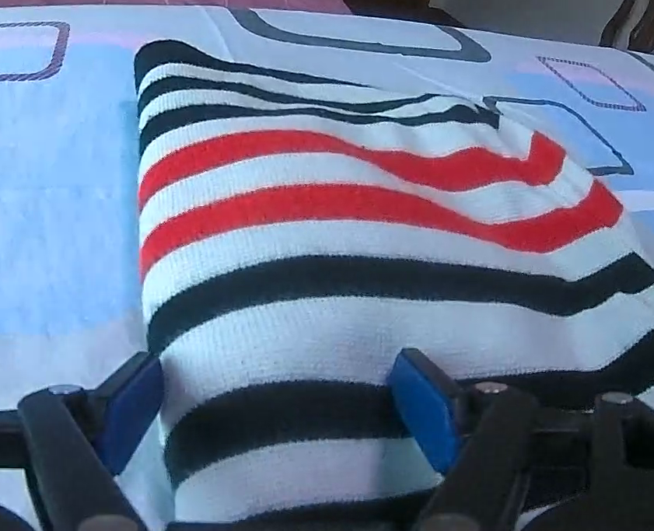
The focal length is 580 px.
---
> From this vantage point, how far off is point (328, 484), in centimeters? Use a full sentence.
Point (328, 484) has a depth from the camera of 13.2 cm.
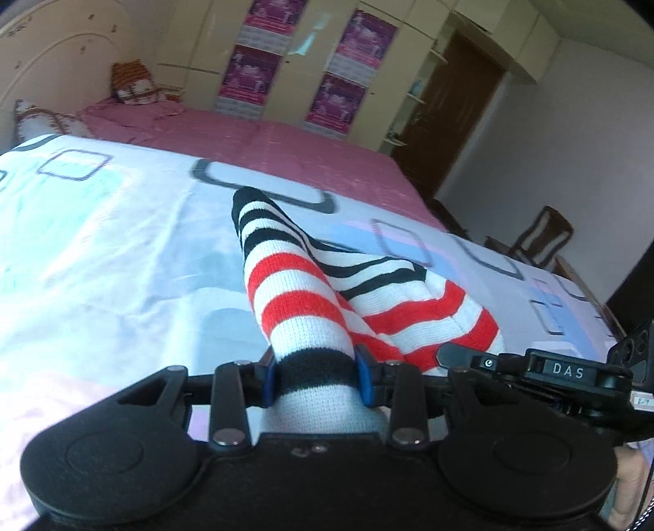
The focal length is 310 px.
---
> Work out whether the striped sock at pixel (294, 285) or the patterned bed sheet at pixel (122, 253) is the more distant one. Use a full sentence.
Looking at the striped sock at pixel (294, 285) and the patterned bed sheet at pixel (122, 253), the one further back is the patterned bed sheet.
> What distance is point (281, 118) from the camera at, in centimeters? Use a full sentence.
Seen from the camera, point (281, 118) lies at a depth of 218.2 cm.
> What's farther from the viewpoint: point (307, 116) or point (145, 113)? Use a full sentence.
For point (307, 116) versus point (145, 113), the deeper object is point (307, 116).
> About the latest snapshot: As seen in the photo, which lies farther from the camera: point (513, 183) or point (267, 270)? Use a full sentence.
Of point (513, 183) and point (267, 270), the one with the larger depth is point (513, 183).
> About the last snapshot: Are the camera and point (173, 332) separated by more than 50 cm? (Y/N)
N
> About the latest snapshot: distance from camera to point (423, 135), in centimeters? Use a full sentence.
Seen from the camera, point (423, 135) lies at a depth of 287.7 cm.
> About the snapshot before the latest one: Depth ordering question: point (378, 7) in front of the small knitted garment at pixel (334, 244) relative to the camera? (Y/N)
N
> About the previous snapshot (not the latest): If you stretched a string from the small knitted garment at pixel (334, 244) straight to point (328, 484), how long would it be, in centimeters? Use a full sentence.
The vector from the small knitted garment at pixel (334, 244) to point (328, 484) has a length of 8.1 cm.
